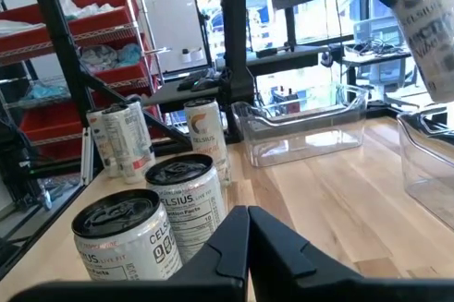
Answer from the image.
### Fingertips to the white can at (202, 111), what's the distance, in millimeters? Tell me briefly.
The gap between the jaw tips and the white can at (202, 111) is about 385mm.

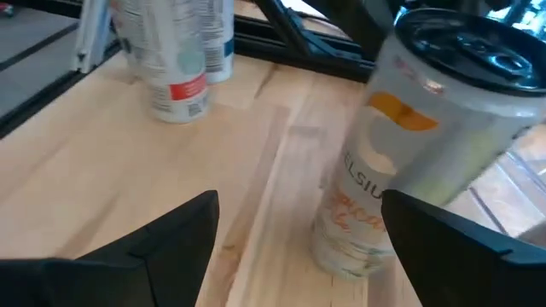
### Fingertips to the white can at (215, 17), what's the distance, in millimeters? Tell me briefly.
The gap between the jaw tips and the white can at (215, 17) is about 214mm.

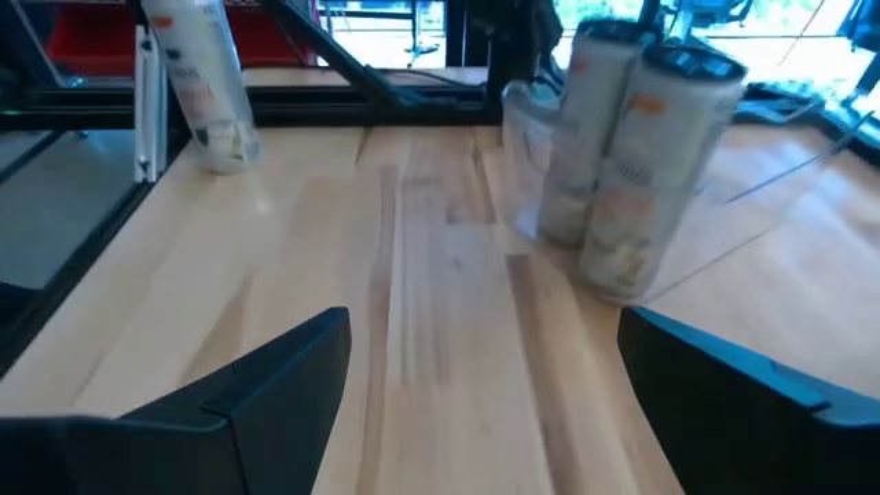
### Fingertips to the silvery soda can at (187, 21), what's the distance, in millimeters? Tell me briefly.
The gap between the jaw tips and the silvery soda can at (187, 21) is about 374mm.

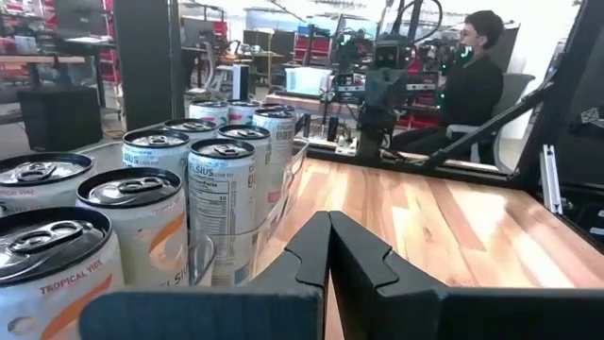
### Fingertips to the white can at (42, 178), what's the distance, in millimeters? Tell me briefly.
The gap between the jaw tips and the white can at (42, 178) is about 196mm.

